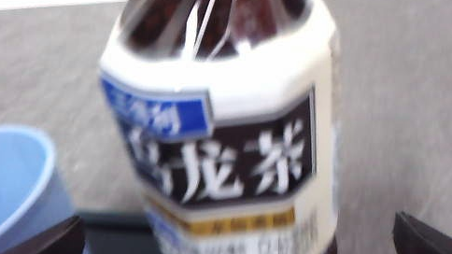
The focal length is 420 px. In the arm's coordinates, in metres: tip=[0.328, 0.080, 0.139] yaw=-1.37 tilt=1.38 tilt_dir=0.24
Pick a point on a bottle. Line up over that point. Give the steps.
Bottle: pixel (217, 66)
Going straight down, the gripper lands at: (241, 227)
Gap right in the picture ≈ 0.004 m
Gap up in the picture ≈ 0.003 m
Picture right, in the arm's axes = (cos(yaw), sin(yaw)) = (cos(-1.37), sin(-1.37)) = (0.199, -0.980)
Picture up, in the arm's axes = (-sin(yaw), cos(yaw)) = (0.980, 0.199)
Move = gap right * picture right + gap up * picture up = 0.004 * (0.199, -0.980) + 0.003 * (0.980, 0.199) = (0.004, -0.003) m
Goal = tip + move = (0.328, 0.080) + (0.004, -0.003) = (0.332, 0.077) m
Length of the move = sqrt(0.004^2 + (-0.003)^2) = 0.005 m
Lined up before the move (within 0.02 m)? 0.005 < 0.02, so yes
